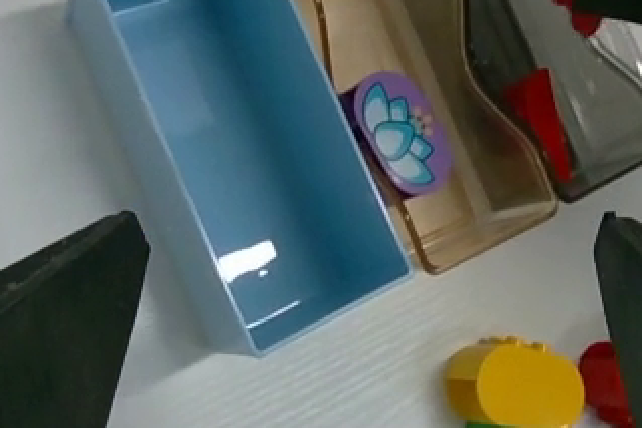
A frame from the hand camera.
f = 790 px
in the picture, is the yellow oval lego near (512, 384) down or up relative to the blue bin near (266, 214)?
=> down
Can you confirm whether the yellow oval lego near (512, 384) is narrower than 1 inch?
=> no
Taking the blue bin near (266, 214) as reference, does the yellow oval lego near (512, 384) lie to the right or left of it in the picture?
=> right
